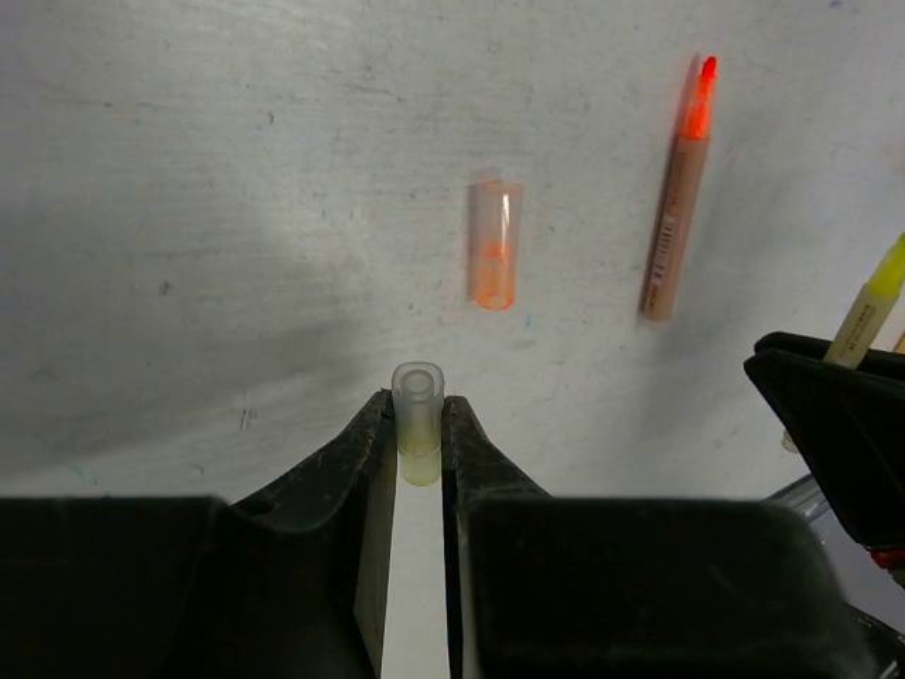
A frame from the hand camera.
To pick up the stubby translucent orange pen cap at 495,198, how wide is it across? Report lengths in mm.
I'd put it at 14 mm.

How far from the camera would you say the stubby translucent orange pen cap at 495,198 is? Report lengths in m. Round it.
About 0.16 m from the camera.

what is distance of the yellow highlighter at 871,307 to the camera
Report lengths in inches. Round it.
Depth: 8 in.

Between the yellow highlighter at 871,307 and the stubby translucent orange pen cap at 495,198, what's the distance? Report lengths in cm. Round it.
Looks like 14 cm.

